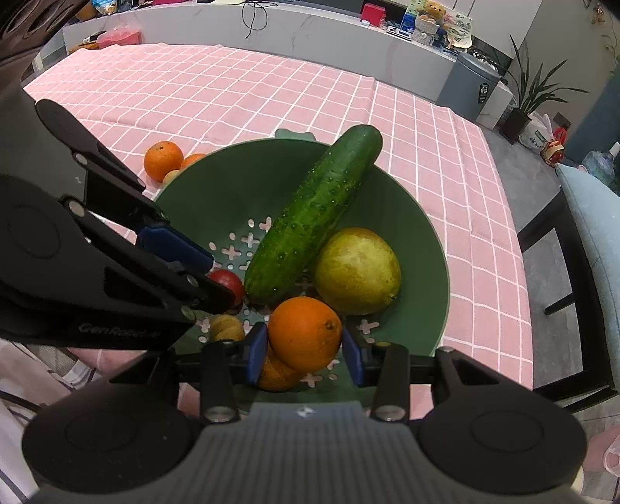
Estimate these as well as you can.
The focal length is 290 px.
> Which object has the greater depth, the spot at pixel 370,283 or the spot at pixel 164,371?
Of the spot at pixel 370,283 and the spot at pixel 164,371, the camera is farther from the spot at pixel 370,283.
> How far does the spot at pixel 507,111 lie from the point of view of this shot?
The distance between the lens and the spot at pixel 507,111 is 1388 mm.
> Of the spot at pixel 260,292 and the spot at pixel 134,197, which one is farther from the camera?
As for the spot at pixel 134,197 and the spot at pixel 260,292, the farther away is the spot at pixel 260,292.
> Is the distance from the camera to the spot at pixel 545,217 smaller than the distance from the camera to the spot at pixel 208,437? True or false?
False
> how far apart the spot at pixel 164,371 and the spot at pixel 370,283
A straight line from the spot at pixel 164,371 to the spot at pixel 370,283 would be 150 mm long.
